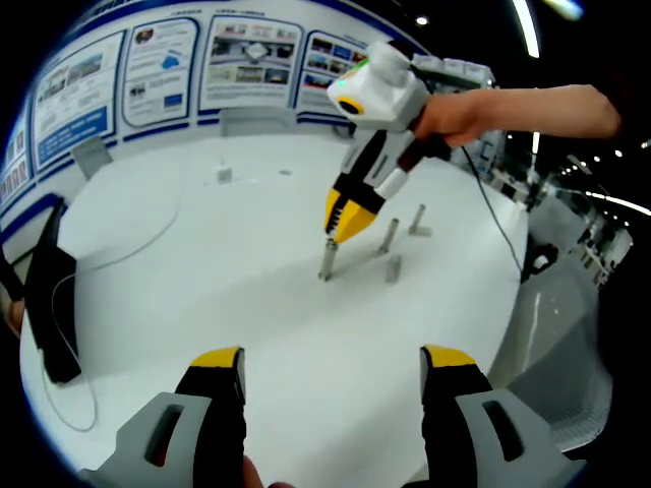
**Question:** Do you think the spot at (412,100) or the spot at (296,146) is closer to the camera?
a: the spot at (412,100)
b: the spot at (296,146)
**Answer:** a

**Question:** Which of the spot at (413,392) and the spot at (330,309) is at the greater distance from the camera?
a: the spot at (330,309)
b: the spot at (413,392)
**Answer:** a

**Question:** How far is the spot at (386,190) from where the picture was taken?
a: 11 centimeters
b: 19 centimeters
**Answer:** b

**Question:** Assess if the spot at (173,171) is at a larger distance from the camera than the spot at (423,293).
a: Yes
b: No
**Answer:** a

**Question:** How far apart are the spot at (423,293) and the spot at (296,146) in real space, point to point?
a: 38 centimeters
b: 111 centimeters
c: 54 centimeters
d: 77 centimeters
**Answer:** d

**Question:** How distant is the spot at (330,309) from the spot at (386,190)?
a: 7 centimeters
b: 55 centimeters
c: 14 centimeters
d: 28 centimeters
**Answer:** c

